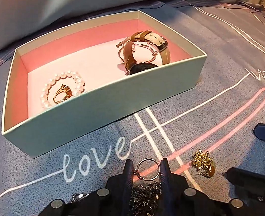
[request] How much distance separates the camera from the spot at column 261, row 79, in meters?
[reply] 0.179 m
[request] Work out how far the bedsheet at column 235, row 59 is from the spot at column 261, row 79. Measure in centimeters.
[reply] 5.3 cm
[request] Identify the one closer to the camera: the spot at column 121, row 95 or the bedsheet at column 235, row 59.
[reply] the spot at column 121, row 95
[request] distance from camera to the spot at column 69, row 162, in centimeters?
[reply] 12.1 cm
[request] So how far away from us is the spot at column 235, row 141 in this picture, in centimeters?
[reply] 12.7 cm
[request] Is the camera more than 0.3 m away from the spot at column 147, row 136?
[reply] no
